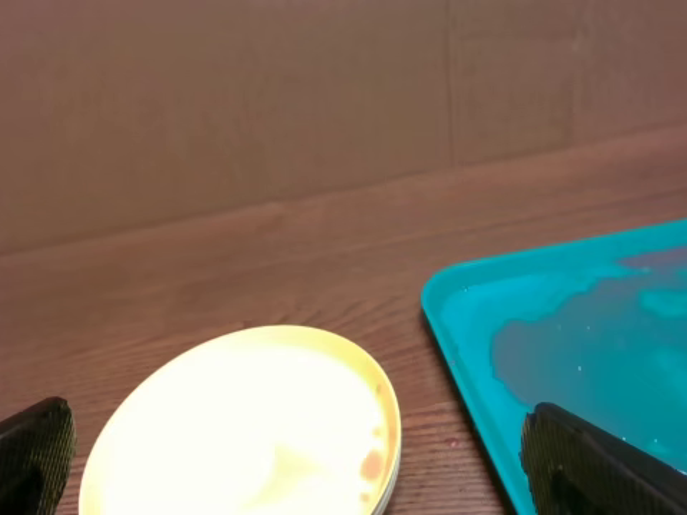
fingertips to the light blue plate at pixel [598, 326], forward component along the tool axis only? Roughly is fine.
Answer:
192 millimeters or so.
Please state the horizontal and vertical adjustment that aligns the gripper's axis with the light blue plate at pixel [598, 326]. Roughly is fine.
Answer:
It's 204 millimeters to the right and 107 millimeters down in the gripper's frame.
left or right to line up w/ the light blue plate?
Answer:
The answer is right.
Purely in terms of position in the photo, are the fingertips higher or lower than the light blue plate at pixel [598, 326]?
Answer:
The fingertips are lower in the photo.
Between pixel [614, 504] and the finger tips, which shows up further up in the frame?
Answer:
The finger tips are further up in the frame.
